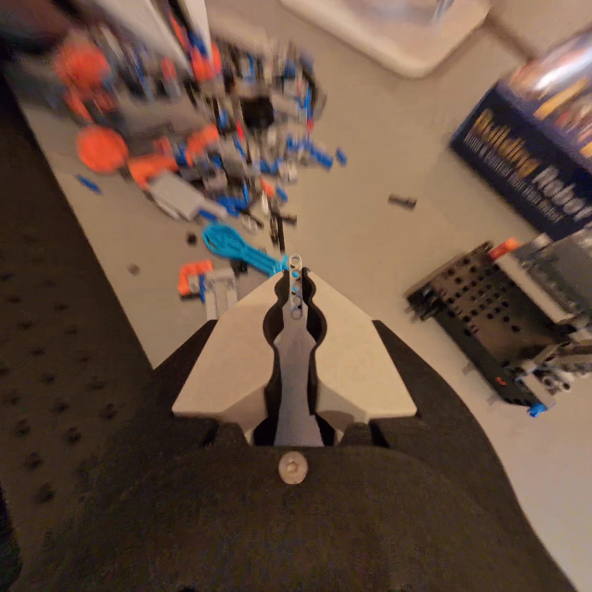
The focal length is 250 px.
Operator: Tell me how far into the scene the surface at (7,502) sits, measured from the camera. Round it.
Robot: 15 cm
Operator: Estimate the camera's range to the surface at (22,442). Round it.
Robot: 15 cm
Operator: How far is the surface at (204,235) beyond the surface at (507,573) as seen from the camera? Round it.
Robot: 17 cm
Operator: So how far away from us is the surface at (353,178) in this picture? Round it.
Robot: 24 cm
